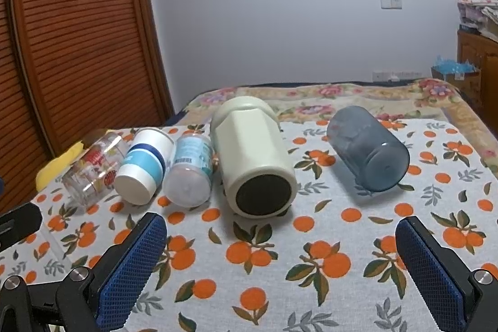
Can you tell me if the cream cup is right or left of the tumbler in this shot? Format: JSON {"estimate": "left"}
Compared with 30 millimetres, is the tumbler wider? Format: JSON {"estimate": true}
